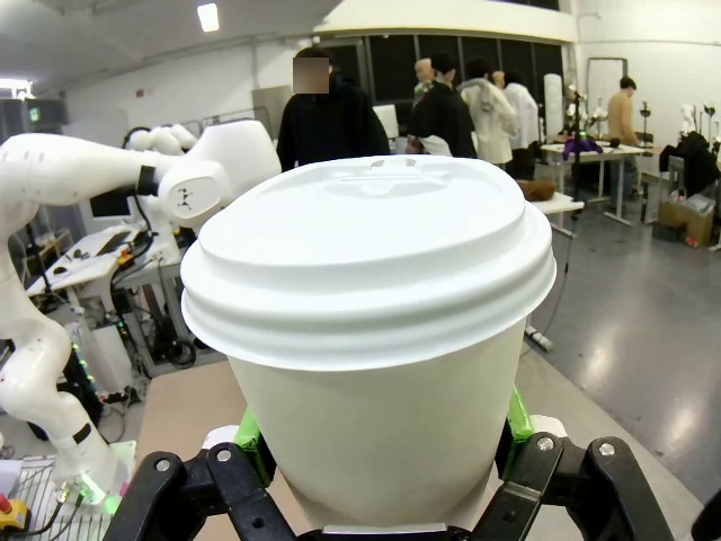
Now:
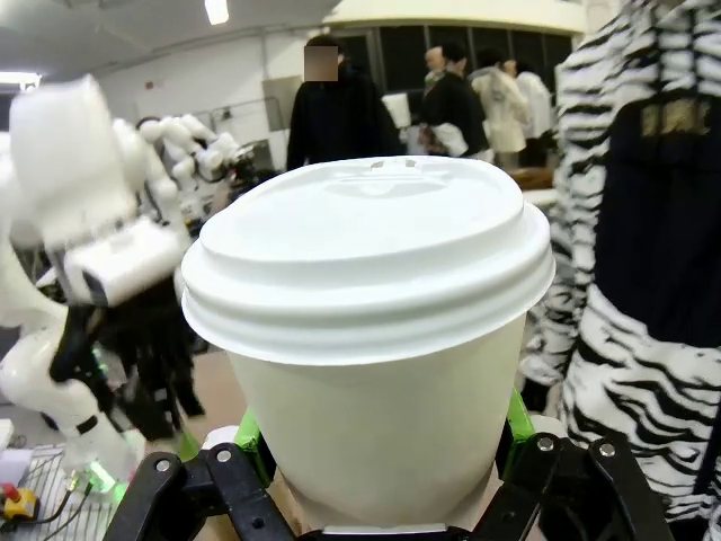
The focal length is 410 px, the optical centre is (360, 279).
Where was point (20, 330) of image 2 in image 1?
[13, 341]
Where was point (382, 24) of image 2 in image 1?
[372, 33]
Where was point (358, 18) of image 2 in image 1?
[349, 27]
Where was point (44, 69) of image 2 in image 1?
[36, 75]
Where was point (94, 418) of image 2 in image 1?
[87, 428]
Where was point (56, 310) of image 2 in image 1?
[49, 321]
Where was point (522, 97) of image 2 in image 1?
[510, 108]
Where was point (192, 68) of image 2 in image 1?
[182, 76]
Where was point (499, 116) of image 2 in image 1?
[487, 127]
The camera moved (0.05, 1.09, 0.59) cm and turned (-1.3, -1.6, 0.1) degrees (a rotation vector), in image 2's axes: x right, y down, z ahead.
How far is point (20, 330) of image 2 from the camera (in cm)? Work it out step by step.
Match in image 1: (13, 341)
Lens distortion: too large to triangulate
Depth ~ 60.3 cm
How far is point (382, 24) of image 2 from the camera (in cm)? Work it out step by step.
Match in image 1: (372, 33)
Lens distortion: too large to triangulate
Depth ~ 559.8 cm
